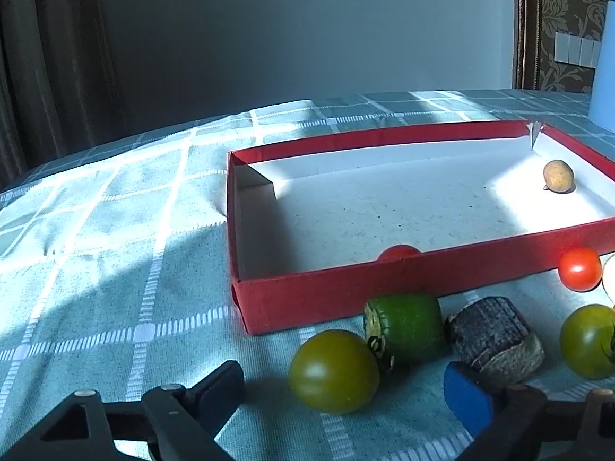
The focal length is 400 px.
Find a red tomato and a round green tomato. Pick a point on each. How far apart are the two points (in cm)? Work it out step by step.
Red tomato: at (578, 268), depth ≈ 19.9 cm
Round green tomato: at (334, 371), depth ≈ 14.2 cm
Offset across the image ≈ 14.3 cm
Depth offset = 19.9 − 14.2 = 5.7 cm
Total distance = √(offset across the image² + depth offset²) = √(14.3² + 5.7²) = 15.4 cm
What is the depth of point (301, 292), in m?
0.18
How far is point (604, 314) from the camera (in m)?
0.15
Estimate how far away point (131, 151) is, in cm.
46.7
